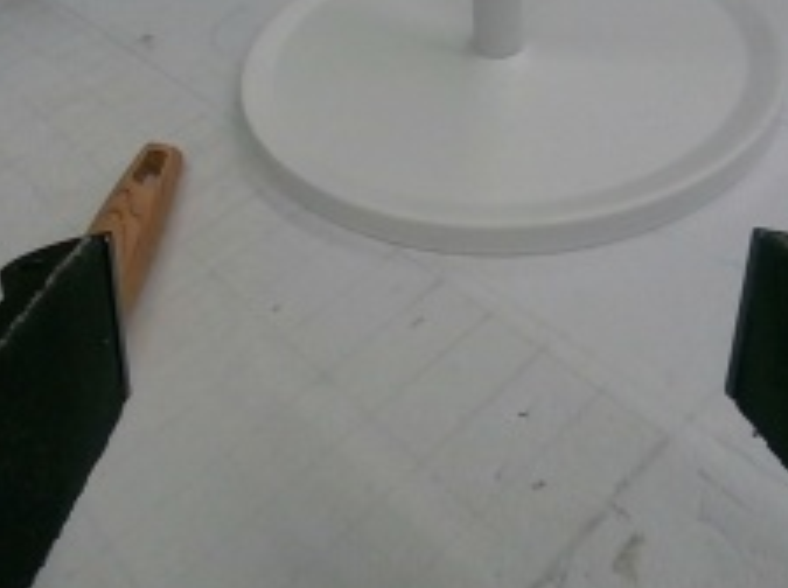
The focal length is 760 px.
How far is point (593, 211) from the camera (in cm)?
22.7
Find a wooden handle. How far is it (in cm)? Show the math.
Position in the image: (138, 204)
Opposite edges: (99, 212), (161, 234)
Span in pixels = √((161 − 99)² + (234 − 212)²) = 66 px
Real span ≈ 2.2 cm
Depth = focal length × real span / span in pixels = 760 × 2.2 / 66 = 25.3 cm
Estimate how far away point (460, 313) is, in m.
0.219
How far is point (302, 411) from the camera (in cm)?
20.3
